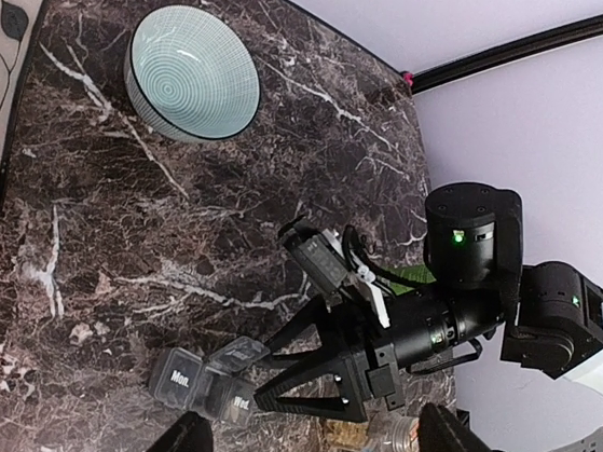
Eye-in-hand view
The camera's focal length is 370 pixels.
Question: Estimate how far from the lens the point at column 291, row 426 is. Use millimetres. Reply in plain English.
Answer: Looks like 316 mm.

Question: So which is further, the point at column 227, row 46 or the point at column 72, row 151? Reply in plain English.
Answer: I'd go with the point at column 227, row 46.

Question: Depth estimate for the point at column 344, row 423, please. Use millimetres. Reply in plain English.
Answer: Close to 336 mm.

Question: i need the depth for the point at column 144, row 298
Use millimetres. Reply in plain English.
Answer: Close to 241 mm.

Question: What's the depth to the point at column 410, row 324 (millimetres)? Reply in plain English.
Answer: It's roughly 248 mm from the lens.

